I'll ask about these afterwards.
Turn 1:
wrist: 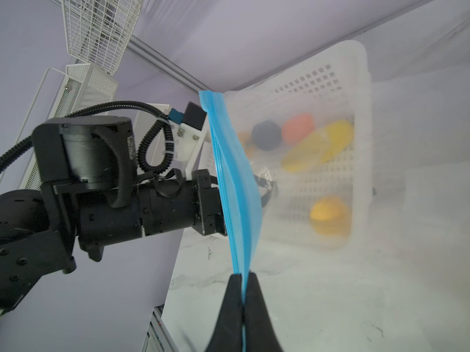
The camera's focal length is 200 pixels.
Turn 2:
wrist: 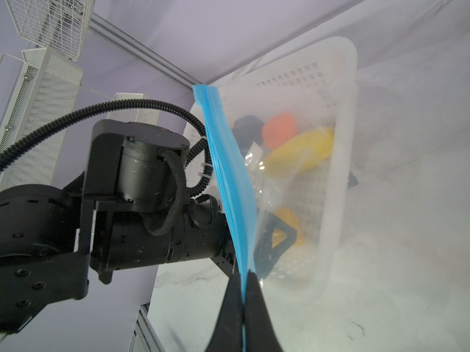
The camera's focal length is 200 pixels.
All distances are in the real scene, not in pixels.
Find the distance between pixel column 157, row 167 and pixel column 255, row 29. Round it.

17 inches

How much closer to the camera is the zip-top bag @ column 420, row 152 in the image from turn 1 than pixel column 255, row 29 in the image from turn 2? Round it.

8 inches

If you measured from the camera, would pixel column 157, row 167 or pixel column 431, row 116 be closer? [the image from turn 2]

Pixel column 157, row 167

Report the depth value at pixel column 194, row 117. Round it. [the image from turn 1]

9 inches

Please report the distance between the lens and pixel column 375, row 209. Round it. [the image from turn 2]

9 inches

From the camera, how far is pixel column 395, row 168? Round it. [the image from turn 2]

9 inches

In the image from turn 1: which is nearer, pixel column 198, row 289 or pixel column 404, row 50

Pixel column 404, row 50

